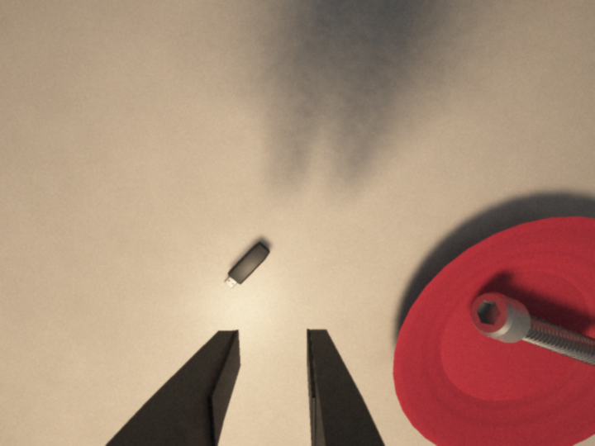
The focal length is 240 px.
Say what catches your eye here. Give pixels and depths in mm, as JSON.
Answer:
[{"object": "plate", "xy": [492, 375], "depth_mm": 202}, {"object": "plug", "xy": [247, 264], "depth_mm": 170}, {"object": "bolt", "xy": [520, 325], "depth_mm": 155}]

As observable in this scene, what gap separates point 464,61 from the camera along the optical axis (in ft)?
0.495

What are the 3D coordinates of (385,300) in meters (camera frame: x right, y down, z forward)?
(0.068, 0.060, 0.188)

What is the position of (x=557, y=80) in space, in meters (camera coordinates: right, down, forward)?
(0.166, -0.091, 0.155)

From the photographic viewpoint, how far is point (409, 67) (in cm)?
15.1

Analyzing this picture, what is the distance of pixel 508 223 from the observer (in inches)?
6.94

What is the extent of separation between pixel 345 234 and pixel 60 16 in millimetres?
216

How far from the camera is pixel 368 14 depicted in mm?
144

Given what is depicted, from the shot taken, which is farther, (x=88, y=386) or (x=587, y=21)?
(x=88, y=386)

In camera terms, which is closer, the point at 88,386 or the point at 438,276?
the point at 438,276

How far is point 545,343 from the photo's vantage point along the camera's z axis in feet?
0.549

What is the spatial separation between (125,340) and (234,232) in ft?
0.410

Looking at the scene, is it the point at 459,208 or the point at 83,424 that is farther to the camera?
the point at 83,424

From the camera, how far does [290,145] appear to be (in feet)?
0.523

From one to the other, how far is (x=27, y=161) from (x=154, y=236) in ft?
0.296

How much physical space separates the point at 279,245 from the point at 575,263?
0.702 ft

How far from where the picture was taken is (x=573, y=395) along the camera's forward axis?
203 mm

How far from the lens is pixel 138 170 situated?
16.0 cm
